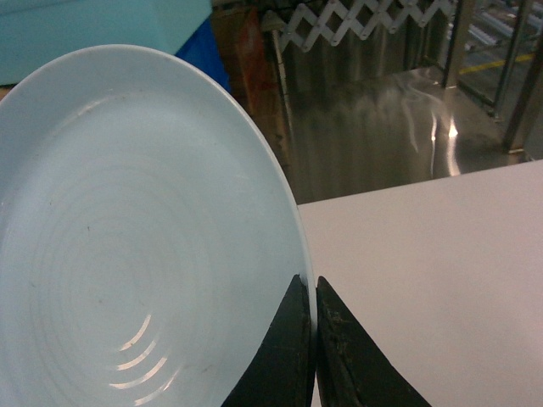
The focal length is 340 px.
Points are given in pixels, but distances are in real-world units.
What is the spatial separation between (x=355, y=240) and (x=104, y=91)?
363 millimetres

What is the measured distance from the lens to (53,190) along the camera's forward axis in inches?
5.74

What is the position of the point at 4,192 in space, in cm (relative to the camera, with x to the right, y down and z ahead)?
(-12.0, -0.9, 14.9)

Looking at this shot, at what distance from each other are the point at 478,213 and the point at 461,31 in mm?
891

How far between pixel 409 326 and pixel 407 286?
0.159 ft

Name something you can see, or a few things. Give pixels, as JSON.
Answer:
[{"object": "blue tray", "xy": [106, 27]}, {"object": "shiny floor", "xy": [374, 127]}]

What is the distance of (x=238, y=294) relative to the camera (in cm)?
11.5

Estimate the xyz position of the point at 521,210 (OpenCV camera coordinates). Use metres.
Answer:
(0.308, -0.002, 0.425)

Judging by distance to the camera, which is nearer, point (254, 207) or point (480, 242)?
point (254, 207)

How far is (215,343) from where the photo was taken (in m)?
0.117

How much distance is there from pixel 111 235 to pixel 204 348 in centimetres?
5.9

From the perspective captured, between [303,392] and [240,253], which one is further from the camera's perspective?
[240,253]

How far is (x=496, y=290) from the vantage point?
0.361 meters

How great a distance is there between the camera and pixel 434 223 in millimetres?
437

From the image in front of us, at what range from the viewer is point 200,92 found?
0.363ft

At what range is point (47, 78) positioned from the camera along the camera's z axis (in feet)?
0.424

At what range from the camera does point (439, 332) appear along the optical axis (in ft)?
1.127

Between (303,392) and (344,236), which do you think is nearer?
(303,392)
